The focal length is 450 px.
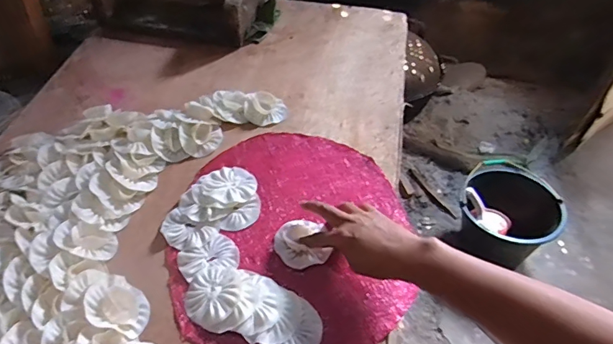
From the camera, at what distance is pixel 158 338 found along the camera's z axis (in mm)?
519

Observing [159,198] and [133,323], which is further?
[159,198]

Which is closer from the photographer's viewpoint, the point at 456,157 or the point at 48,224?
the point at 48,224

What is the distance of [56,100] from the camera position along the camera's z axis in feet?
2.514

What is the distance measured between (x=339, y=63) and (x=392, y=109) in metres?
0.155

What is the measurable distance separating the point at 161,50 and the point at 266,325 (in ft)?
1.989

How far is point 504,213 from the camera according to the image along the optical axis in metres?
1.643

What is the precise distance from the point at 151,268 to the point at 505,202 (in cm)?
138.6

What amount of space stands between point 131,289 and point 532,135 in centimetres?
204.2

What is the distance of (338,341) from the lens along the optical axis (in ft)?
1.729

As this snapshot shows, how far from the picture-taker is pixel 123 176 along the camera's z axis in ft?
2.085

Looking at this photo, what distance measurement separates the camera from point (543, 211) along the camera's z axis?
1585 millimetres

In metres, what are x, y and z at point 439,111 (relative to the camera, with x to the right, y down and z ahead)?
(0.601, -0.280, 2.092)

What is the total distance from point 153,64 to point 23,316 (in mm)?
517

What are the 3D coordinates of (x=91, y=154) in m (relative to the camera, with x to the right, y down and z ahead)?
(-0.330, -0.028, 0.665)

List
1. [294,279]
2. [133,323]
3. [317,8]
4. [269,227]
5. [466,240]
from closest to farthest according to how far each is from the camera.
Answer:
[133,323] → [294,279] → [269,227] → [317,8] → [466,240]

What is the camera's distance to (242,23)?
852mm

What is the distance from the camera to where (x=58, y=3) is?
40.59 inches

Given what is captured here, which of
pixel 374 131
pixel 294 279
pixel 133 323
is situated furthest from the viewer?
pixel 374 131

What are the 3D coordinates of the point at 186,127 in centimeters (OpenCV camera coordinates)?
(-19.4, -7.1, 70.9)

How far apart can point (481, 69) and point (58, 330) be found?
7.181 feet

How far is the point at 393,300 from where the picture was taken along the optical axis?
1.853ft
